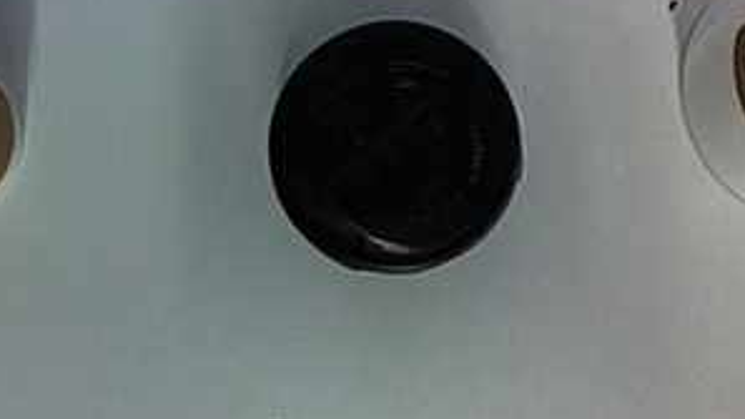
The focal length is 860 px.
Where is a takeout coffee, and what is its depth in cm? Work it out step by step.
Pixel: (392, 146)
Edges: (269, 146), (520, 146)
Size in the image = 520 - 269 = 251 px
True size: about 8.7 cm
Distance from the camera = focal length * true size / size in the image = 860 * 8.7 / 251 = 29.8 cm
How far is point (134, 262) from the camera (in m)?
0.354
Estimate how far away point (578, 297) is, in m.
0.316
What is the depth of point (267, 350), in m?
0.337
